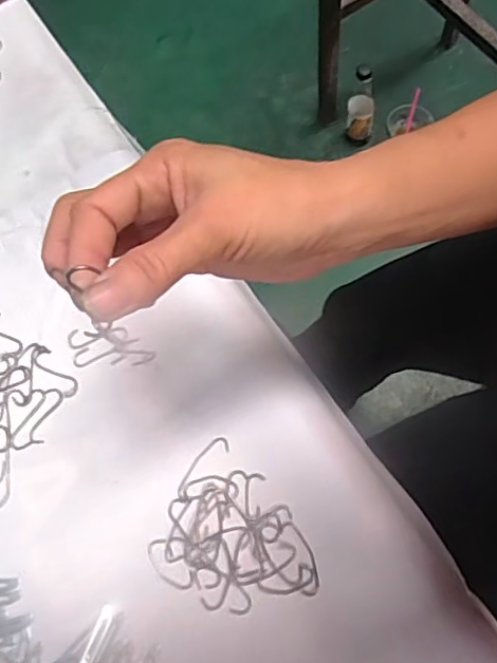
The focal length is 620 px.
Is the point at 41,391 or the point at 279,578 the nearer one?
the point at 279,578

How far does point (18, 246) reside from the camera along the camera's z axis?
43.9cm

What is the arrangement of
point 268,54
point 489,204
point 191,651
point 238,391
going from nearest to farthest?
point 489,204, point 191,651, point 238,391, point 268,54

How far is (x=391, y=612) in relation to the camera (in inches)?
13.50

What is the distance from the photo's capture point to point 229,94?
1447 mm

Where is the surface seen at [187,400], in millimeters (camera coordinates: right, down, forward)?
(-36, 41, 397)

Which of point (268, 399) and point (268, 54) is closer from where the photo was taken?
point (268, 399)

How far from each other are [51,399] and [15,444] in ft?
0.11

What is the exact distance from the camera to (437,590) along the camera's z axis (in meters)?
0.34

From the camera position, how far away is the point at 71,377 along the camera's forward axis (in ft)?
1.34

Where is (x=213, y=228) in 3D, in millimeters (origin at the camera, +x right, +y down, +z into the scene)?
(-12, -40, 230)

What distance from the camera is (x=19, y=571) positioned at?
0.38 metres

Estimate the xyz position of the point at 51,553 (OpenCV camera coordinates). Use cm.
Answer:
(-10.9, 12.3, 37.9)

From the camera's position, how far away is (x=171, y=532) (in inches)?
14.68

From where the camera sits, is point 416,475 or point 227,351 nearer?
point 227,351

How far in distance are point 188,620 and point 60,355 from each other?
0.576 feet

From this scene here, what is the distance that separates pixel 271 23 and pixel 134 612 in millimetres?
1400

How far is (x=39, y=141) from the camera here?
0.47m

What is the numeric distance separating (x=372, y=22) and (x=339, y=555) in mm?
1335

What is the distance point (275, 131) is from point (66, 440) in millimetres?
1074

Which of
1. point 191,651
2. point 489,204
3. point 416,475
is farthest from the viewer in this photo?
point 416,475

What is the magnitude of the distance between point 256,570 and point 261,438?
72 millimetres

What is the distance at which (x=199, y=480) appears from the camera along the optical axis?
381 mm
